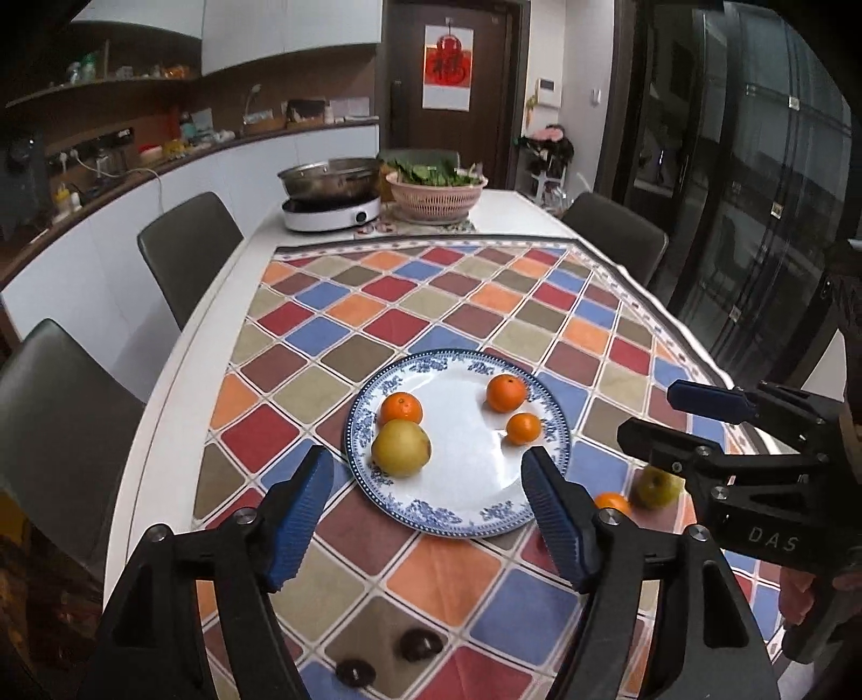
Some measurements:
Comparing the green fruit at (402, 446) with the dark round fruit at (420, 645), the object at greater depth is the green fruit.
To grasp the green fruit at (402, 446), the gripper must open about 4.8 cm.
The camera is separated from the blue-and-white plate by 27.3 cm.
